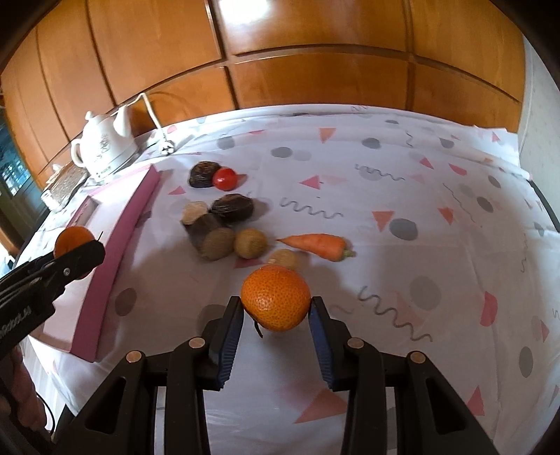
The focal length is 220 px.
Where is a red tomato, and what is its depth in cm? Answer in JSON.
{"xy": [224, 179], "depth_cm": 24.4}
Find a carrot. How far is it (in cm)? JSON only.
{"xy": [329, 247], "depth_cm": 15.9}
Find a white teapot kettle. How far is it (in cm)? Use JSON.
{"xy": [105, 146], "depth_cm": 34.3}
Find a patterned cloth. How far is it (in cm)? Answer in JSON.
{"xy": [454, 272], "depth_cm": 13.7}
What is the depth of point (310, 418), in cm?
9.4
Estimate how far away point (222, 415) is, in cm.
10.1
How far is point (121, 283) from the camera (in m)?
0.179
